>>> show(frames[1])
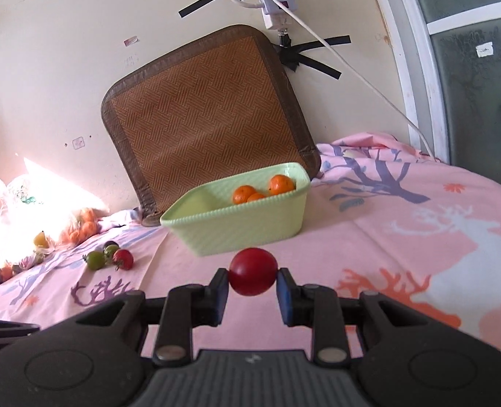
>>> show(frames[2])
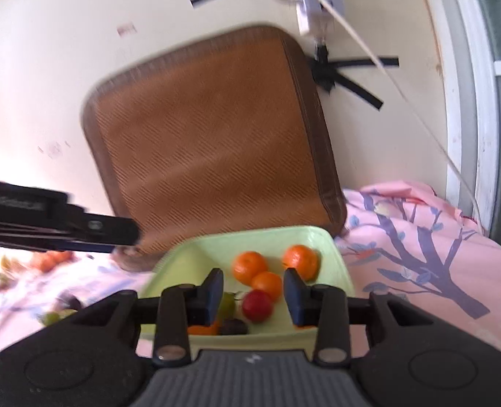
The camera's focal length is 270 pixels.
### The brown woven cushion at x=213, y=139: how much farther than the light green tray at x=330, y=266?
about 16.5 cm

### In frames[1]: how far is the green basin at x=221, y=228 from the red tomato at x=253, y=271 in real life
about 14.9 cm

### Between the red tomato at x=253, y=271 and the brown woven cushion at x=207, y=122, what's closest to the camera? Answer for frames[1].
the red tomato

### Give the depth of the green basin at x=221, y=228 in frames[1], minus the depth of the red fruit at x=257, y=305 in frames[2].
4.8 cm

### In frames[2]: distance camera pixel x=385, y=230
about 35.0 cm

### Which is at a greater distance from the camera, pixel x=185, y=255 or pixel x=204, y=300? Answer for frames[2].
pixel x=185, y=255

